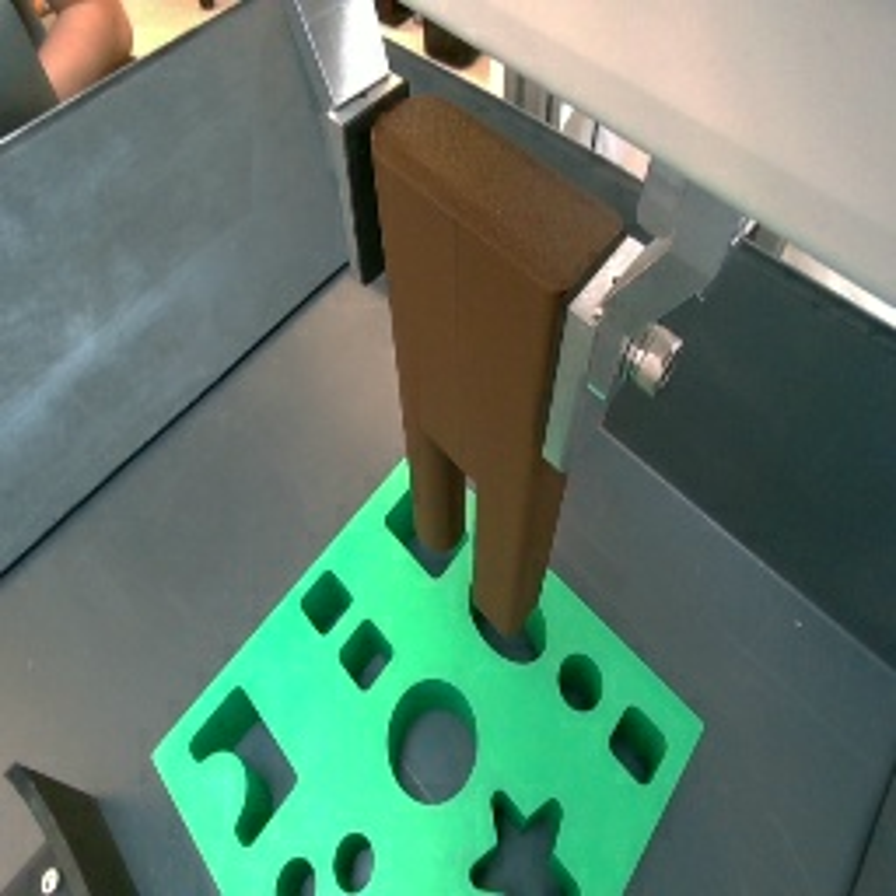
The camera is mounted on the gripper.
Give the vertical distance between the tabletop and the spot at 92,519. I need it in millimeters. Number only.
0
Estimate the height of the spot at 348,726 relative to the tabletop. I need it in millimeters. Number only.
49
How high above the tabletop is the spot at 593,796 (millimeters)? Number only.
49
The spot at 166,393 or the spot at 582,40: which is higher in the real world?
spot at 582,40
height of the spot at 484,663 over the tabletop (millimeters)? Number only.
49
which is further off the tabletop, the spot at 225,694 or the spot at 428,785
spot at 225,694
